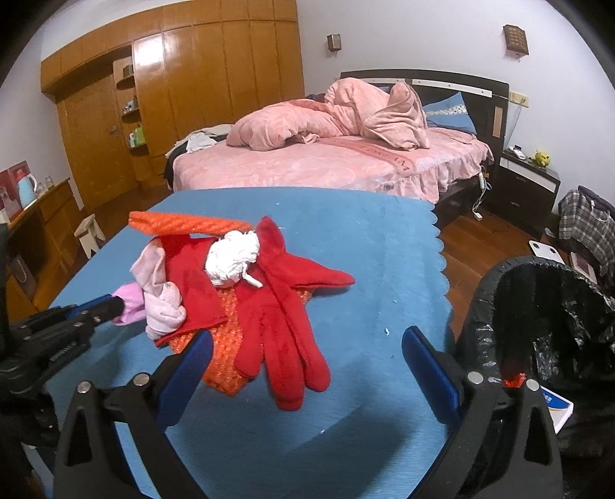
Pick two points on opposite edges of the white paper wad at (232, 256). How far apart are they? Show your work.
Physical size ≈ 5.1 cm
Edges: (232, 230), (233, 285)
Size in the image = √((233 - 232)² + (285 - 230)²) = 55 px
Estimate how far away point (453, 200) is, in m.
1.088
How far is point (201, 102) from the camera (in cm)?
223.1
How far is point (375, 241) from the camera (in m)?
0.285
